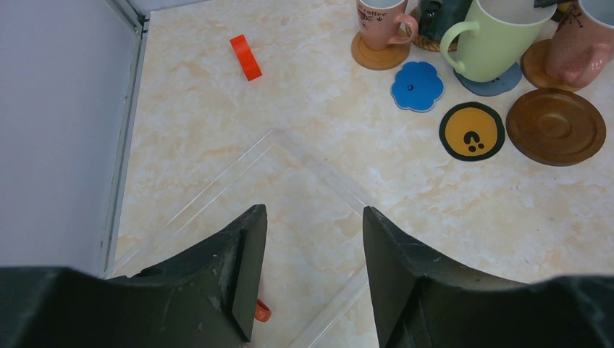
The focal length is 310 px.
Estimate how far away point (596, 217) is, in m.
0.359
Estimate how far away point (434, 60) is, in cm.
47.0
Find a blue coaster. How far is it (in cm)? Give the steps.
Position in the image: (416, 90)
Edges: (394, 81), (443, 91)
Apparent size = sqrt((443 - 394)^2 + (91 - 81)^2) = 50 px
Physical size ≈ 7.0 cm
Distance from the camera = focal length * physical size / apparent size = 310 * 7.0 / 50 = 43.4 cm
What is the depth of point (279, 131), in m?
0.461
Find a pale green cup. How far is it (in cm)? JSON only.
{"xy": [499, 29], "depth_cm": 33.5}
